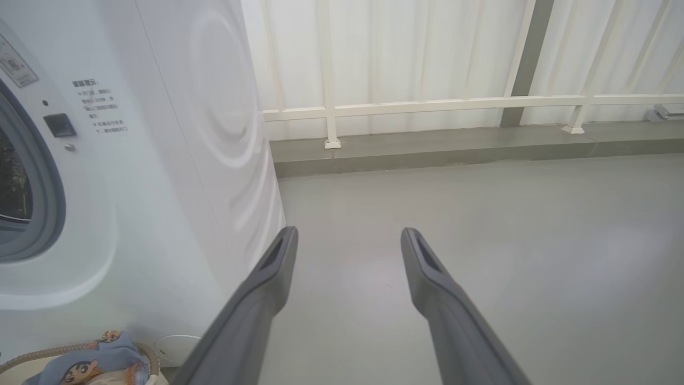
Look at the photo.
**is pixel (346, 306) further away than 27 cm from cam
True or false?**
True.

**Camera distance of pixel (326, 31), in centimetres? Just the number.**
93.1

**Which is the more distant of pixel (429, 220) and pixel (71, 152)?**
pixel (429, 220)

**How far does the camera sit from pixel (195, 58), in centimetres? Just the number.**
31.8

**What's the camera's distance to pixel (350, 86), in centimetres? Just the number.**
112.6

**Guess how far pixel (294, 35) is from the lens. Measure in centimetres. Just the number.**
100.6

